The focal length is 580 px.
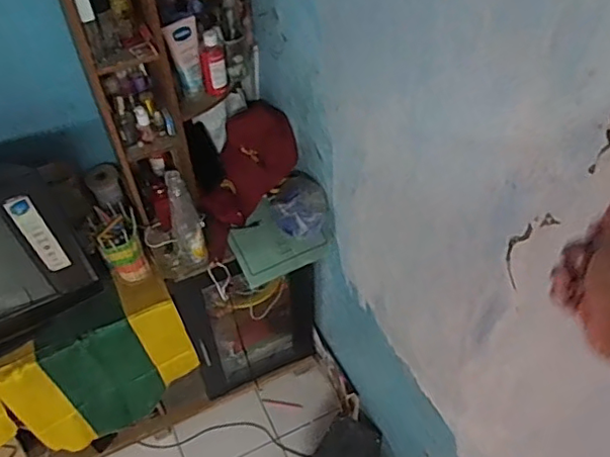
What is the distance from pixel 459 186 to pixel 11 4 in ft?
3.31

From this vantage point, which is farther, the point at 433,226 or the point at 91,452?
the point at 91,452

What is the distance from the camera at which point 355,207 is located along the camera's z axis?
1.22 meters

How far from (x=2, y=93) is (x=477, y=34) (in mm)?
1060

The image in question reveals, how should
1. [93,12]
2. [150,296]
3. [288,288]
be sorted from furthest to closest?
[288,288] > [150,296] > [93,12]

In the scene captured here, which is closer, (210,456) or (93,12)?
(93,12)

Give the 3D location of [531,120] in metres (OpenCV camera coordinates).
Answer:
(0.257, -0.122, 0.661)

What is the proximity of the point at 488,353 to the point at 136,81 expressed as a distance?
959mm

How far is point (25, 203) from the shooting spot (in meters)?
1.08

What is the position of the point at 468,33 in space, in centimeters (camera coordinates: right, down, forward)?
(19.8, -23.6, 70.6)

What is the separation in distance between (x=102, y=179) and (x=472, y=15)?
1085mm

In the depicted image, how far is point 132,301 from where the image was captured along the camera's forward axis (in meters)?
1.38

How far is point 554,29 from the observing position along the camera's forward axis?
1.918ft

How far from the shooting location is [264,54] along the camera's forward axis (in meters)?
1.38

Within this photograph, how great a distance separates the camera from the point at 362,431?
1684 mm

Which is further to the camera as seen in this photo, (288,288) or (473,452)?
(288,288)

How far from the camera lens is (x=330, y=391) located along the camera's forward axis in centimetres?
192.5

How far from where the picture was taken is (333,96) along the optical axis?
1.13 m

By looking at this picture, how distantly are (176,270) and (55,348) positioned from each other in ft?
1.11

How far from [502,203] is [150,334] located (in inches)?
38.34

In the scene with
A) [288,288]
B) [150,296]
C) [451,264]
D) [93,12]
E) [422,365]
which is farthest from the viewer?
[288,288]

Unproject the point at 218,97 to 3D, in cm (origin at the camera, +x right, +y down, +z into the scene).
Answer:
(-19.8, -29.8, 132.8)

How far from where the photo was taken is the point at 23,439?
1.60 metres
